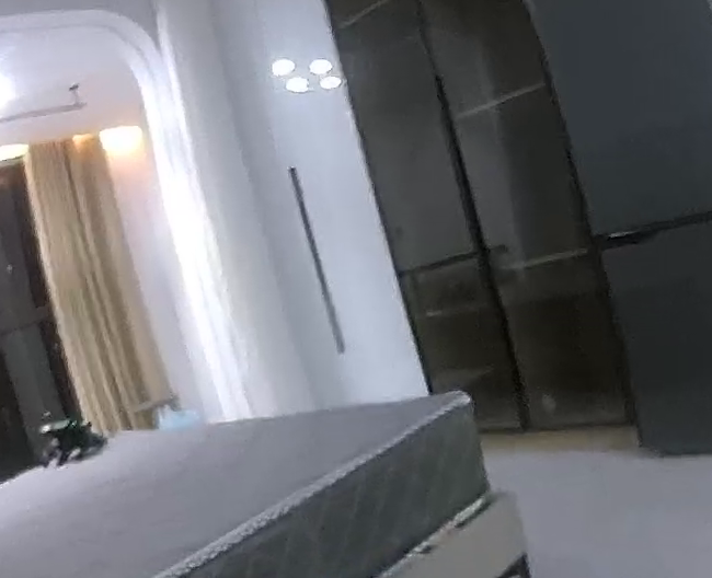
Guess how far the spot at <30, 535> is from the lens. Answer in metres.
~1.15 m
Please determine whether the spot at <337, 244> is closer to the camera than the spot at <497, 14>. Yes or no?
no
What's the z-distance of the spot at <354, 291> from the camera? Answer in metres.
~2.57 m
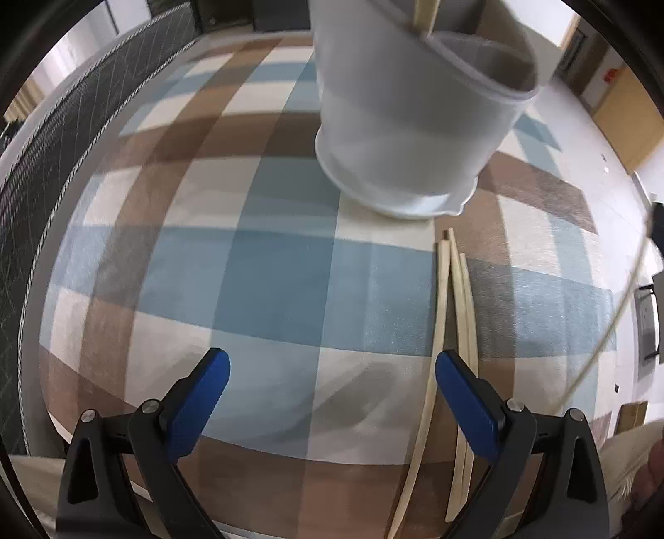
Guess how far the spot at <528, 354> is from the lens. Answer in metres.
~0.13 m
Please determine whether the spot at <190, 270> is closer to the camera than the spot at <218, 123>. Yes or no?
yes
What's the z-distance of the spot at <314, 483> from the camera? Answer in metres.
~0.11 m
